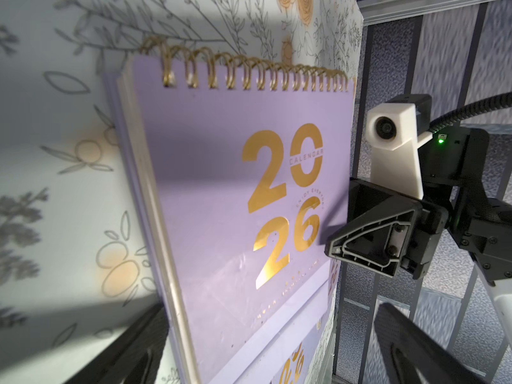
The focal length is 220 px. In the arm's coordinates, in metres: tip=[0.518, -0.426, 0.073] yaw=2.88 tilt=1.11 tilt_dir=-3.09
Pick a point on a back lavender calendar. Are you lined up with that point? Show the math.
Back lavender calendar: at (237, 157)
Where the gripper would land if lowered vertically: (218, 292)
Gap right in the picture ≈ 0.010 m
Gap up in the picture ≈ 0.063 m
Picture right, in the arm's axes = (cos(yaw), sin(yaw)) = (cos(2.88), sin(2.88)) = (-0.966, 0.259)
Picture up, in the arm's axes = (-sin(yaw), cos(yaw)) = (-0.259, -0.966)
Move = gap right × picture right + gap up × picture up = 0.010 × (-0.966, 0.259) + 0.063 × (-0.259, -0.966) = (-0.026, -0.058) m
New position = tip + move = (0.518, -0.426) + (-0.026, -0.058) = (0.492, -0.484) m
Length of the move = √((-0.026)² + (-0.058)²) = 0.064 m
Lined up (within 0.02 m)? 0.064 ≥ 0.02, so no
